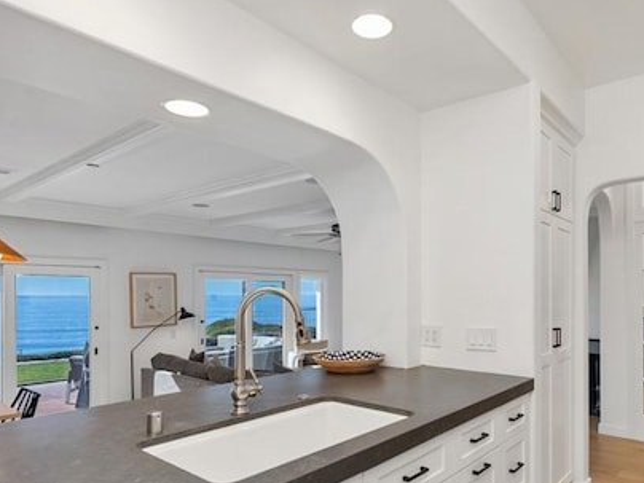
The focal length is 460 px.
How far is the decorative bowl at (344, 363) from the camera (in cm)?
242.3
